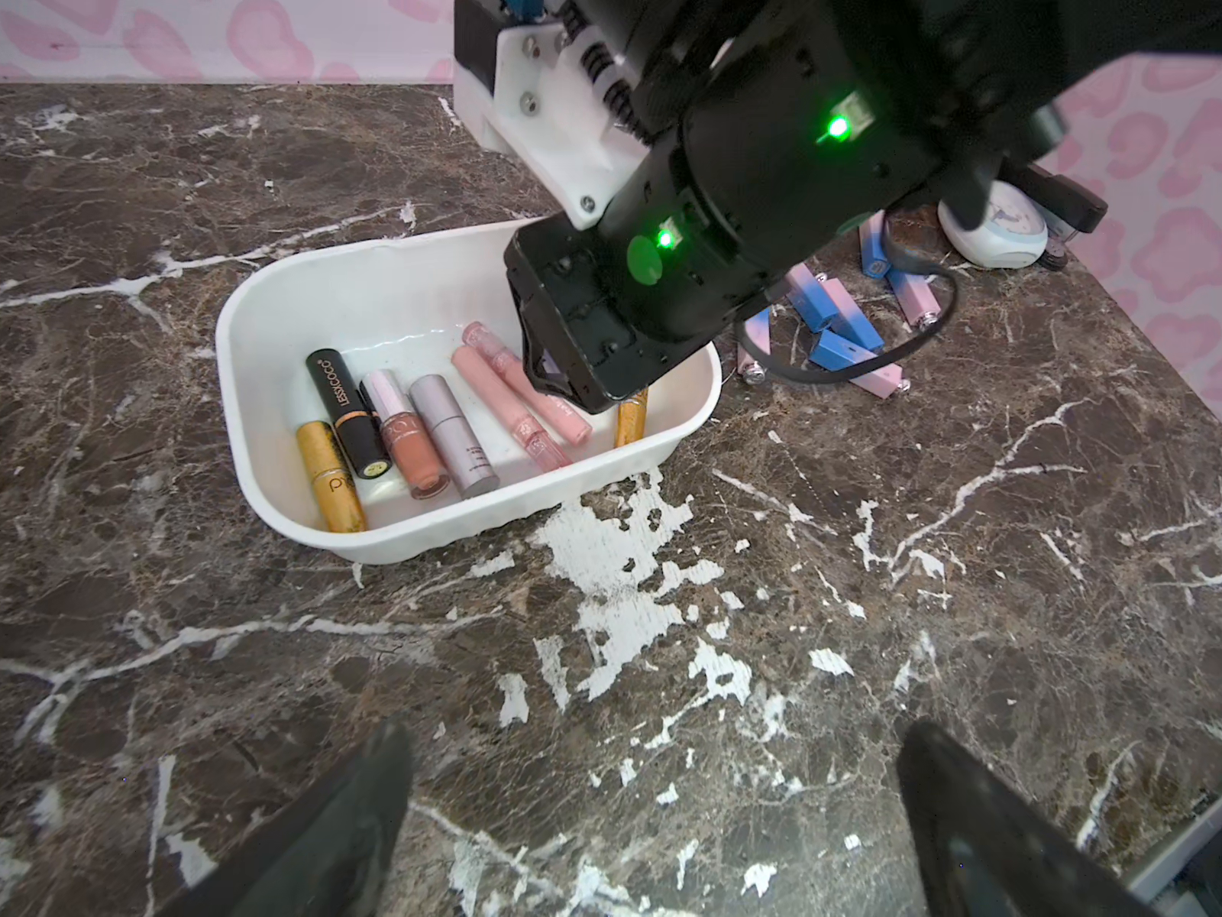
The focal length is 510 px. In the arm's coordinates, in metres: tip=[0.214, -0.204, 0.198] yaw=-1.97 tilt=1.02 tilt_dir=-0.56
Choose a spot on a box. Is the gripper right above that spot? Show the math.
Box: at (258, 332)
Going straight down, the gripper lands at: (568, 765)
Error right in the image ≈ -0.182 m
Error up in the image ≈ 0.186 m
Image right, in the arm's axes = (cos(yaw), sin(yaw)) = (cos(-1.97), sin(-1.97)) = (-0.389, -0.921)
Image up, in the arm's axes = (-sin(yaw), cos(yaw)) = (0.921, -0.389)
Move = error right × image right + error up × image up = -0.182 × (-0.389, -0.921) + 0.186 × (0.921, -0.389) = (0.242, 0.095) m
Target = tip + move = (0.214, -0.204) + (0.242, 0.095) = (0.456, -0.109) m
Distance to move = √(0.242² + 0.095²) = 0.260 m
Lined up (within 0.02 m)? 0.260 ≥ 0.02, so no
